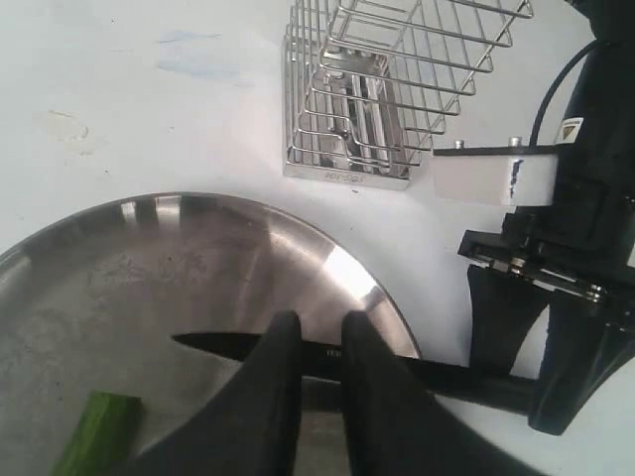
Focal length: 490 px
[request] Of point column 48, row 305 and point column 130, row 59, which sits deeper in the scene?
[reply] Point column 130, row 59
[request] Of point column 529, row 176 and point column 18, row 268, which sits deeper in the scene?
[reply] Point column 18, row 268
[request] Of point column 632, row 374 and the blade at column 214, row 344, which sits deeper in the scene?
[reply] Point column 632, row 374
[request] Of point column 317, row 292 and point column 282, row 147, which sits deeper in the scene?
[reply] Point column 282, row 147
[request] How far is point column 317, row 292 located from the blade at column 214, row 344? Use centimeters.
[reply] Approximately 7.1 cm
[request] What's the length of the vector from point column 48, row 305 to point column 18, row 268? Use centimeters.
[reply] Approximately 2.7 cm
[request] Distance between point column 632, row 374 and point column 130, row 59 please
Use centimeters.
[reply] Approximately 44.3 cm
